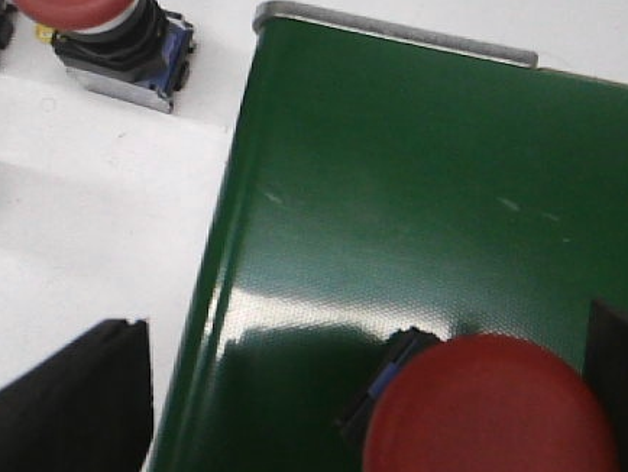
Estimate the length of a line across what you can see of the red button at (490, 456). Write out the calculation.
Actual size ~ 3.7 cm
Edges: (363, 456), (615, 456)
Apparent size = 615 - 363 = 252 px
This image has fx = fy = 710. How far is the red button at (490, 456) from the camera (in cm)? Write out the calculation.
Depth = focal length * actual size / apparent size = 710 * 3.7 / 252 = 10.4 cm
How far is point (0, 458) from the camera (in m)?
0.073
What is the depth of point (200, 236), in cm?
25.5
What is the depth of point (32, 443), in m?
0.078
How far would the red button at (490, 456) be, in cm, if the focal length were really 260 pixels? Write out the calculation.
Depth = focal length * actual size / apparent size = 260 * 3.7 / 252 = 3.8 cm
